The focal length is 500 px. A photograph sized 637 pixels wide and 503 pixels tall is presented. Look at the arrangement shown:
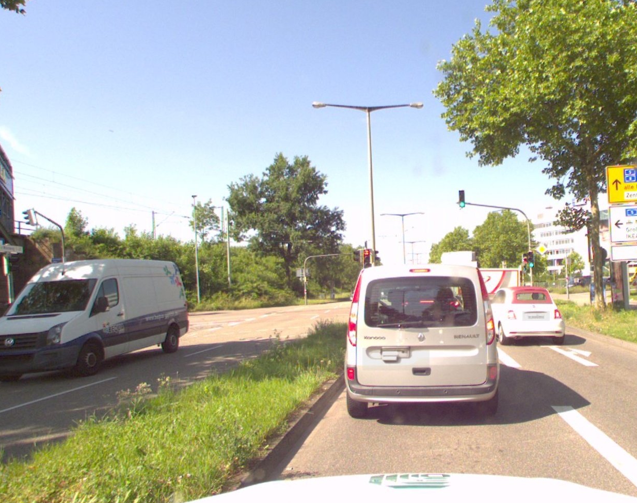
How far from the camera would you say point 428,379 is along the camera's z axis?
521 cm

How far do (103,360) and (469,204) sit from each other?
1745 centimetres

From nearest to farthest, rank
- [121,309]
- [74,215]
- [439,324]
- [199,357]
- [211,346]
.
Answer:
[439,324] → [121,309] → [199,357] → [211,346] → [74,215]

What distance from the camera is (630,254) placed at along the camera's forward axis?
13.9 meters

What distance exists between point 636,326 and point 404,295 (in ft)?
33.2

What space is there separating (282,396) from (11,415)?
4.45 metres

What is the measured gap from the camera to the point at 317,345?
1051cm

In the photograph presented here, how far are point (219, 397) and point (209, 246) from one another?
54.6 meters

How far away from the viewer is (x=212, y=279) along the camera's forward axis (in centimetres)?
4994

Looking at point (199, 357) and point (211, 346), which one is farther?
point (211, 346)

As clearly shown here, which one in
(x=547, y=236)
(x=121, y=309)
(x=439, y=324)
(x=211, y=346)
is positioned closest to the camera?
(x=439, y=324)

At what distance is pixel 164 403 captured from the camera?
5950mm

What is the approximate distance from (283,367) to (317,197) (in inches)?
2673

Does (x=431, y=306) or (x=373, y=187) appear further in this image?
(x=373, y=187)

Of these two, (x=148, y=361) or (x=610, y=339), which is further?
(x=148, y=361)

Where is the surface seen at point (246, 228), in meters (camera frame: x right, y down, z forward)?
(-9.64, -3.14, 75.78)

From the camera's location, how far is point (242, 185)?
78.9 meters

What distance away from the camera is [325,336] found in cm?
1304

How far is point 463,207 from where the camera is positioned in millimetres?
23232

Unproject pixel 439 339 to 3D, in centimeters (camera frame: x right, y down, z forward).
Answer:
(134, 94, 525)

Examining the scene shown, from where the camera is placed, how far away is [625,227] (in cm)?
1403

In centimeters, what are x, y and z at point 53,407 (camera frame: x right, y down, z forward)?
(-385, 233, 815)

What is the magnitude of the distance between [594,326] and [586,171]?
6772mm
